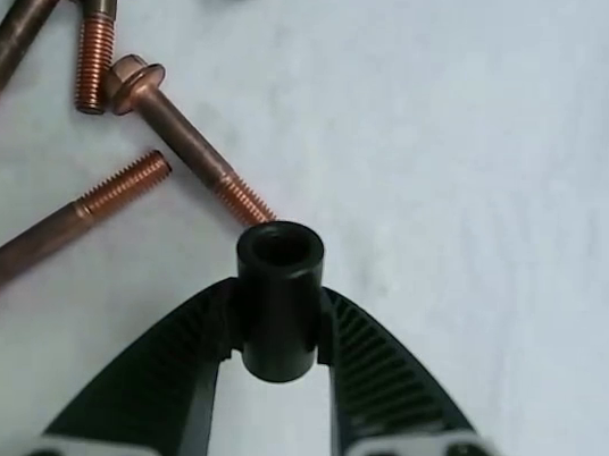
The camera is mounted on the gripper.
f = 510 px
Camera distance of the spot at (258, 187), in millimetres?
165
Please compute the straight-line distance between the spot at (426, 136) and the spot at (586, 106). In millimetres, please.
58
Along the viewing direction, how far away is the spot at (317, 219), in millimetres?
166
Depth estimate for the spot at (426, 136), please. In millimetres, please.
172
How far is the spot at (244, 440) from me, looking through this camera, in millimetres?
158
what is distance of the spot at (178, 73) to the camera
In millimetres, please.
165
